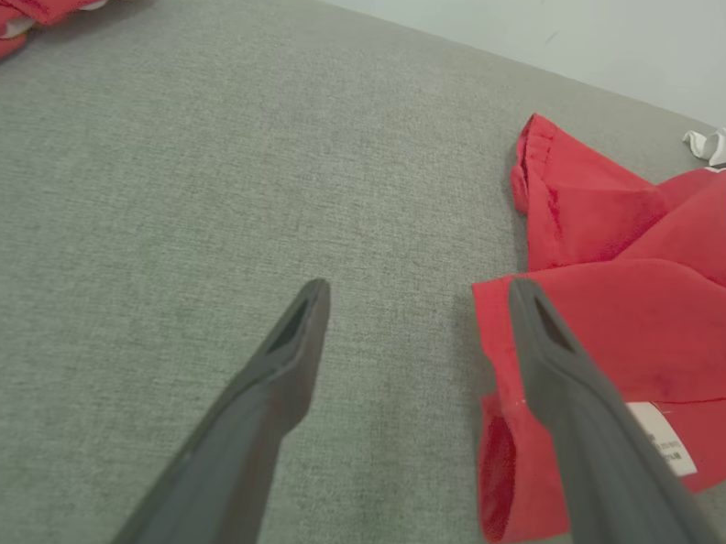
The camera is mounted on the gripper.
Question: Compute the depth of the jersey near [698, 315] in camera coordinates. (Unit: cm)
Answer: 17.8 centimetres.

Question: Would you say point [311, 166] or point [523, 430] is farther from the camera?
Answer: Point [311, 166].

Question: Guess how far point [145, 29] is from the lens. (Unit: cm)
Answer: 27.8 centimetres.

